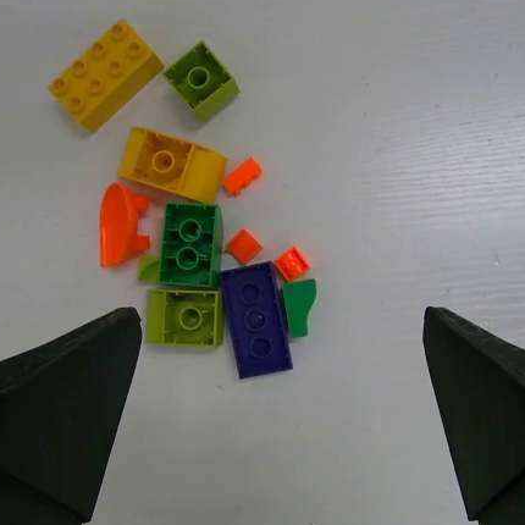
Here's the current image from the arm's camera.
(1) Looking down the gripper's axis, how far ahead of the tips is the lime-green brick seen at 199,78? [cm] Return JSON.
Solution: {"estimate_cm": 19.0}
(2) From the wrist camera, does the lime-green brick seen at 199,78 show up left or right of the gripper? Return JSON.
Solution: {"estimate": "left"}
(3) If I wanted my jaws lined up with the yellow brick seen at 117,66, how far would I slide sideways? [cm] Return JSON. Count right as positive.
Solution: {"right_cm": -10.3}
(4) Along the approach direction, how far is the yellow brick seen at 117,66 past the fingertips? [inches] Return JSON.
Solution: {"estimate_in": 7.7}
